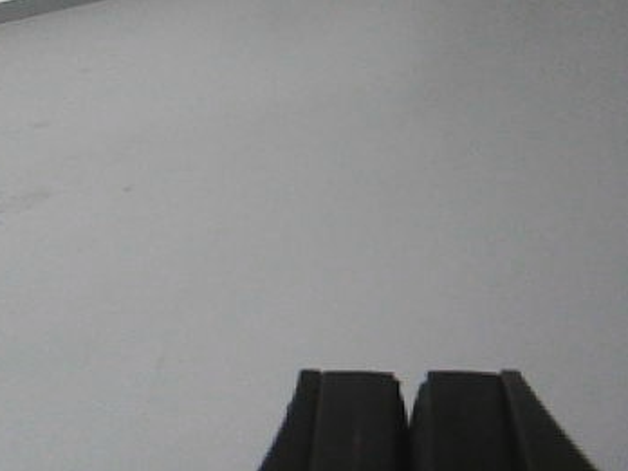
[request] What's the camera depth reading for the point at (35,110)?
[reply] About 3.08 m.
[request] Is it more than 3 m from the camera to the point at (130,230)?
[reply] Nope.
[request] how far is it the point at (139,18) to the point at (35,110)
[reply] About 0.80 m.
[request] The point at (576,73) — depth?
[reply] About 2.24 m.
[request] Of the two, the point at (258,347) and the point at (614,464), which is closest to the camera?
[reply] The point at (614,464).
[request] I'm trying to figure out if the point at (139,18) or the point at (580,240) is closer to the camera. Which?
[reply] The point at (580,240).
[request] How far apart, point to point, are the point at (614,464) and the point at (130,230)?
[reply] About 1.33 m.
